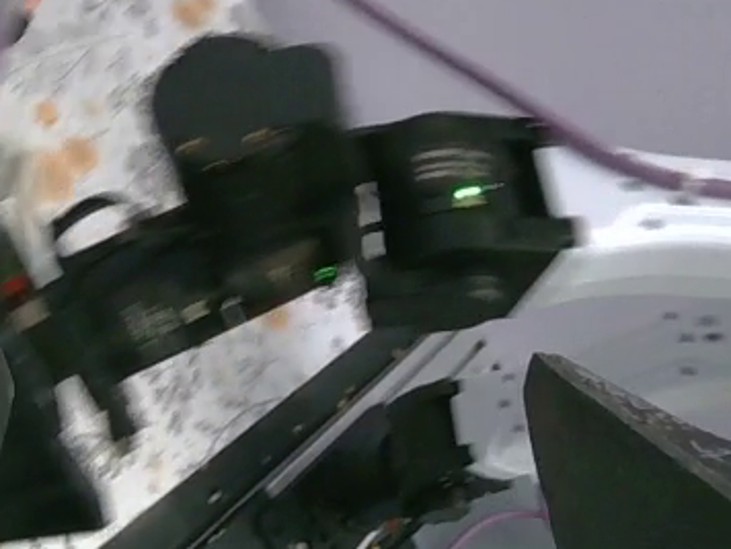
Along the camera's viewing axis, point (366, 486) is 0.668 meters out.
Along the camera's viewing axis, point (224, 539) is 0.599 meters out.
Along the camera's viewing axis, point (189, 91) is 0.292 meters out.
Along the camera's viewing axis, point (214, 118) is 0.287 meters out.
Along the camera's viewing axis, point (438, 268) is 0.345 meters out.
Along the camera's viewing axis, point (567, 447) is 0.131 meters out.
